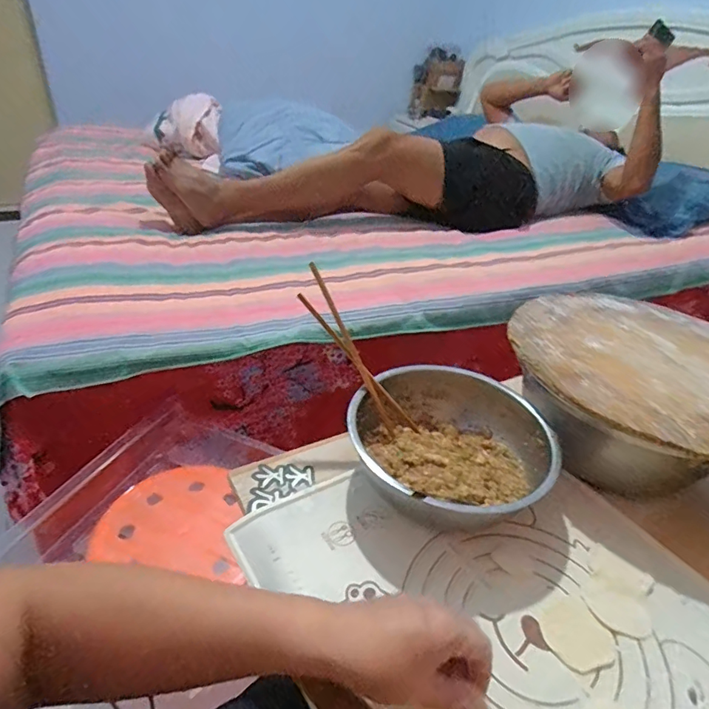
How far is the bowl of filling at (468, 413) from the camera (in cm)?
56.3
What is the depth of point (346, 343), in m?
0.58
